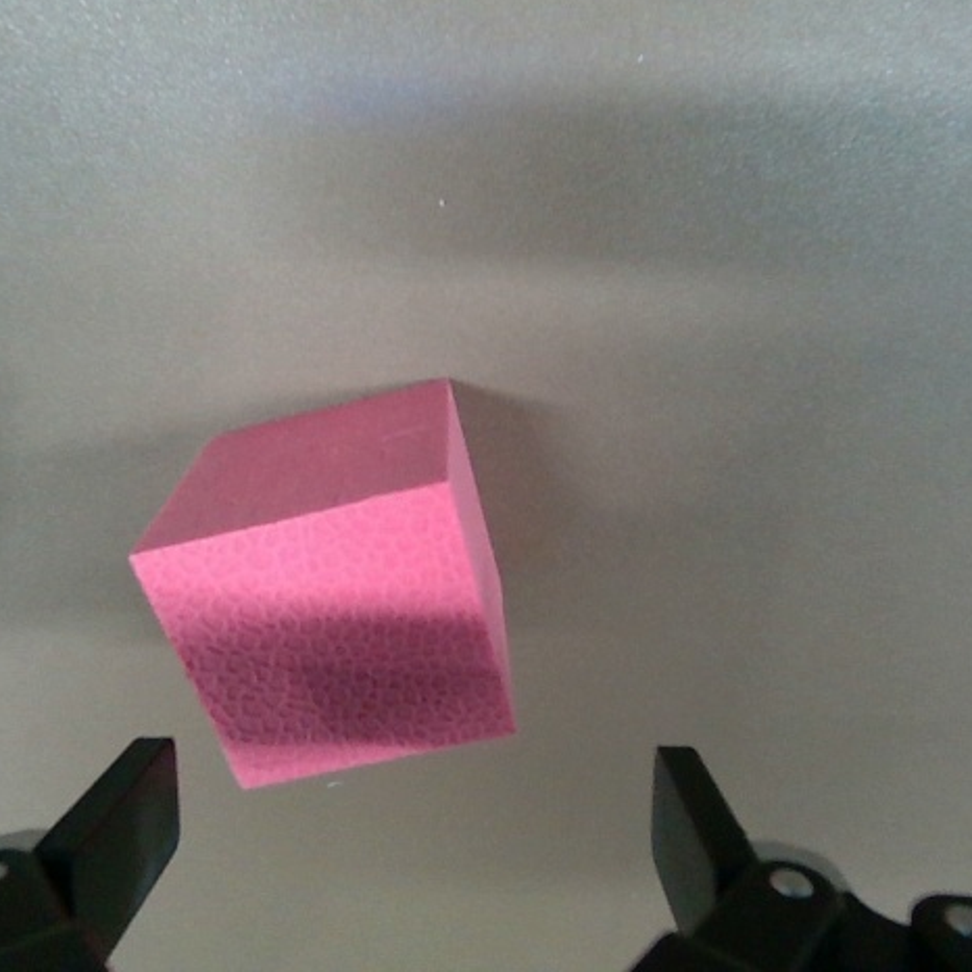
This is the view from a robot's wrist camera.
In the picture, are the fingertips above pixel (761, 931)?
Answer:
Yes.
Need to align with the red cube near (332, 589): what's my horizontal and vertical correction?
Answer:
For the TCP to aim directly at the red cube near (332, 589), the required in-plane correction is 0.6 inches left and 1.7 inches up.
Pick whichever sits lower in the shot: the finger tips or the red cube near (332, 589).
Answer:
In the shot, the finger tips appear lower than the red cube near (332, 589).
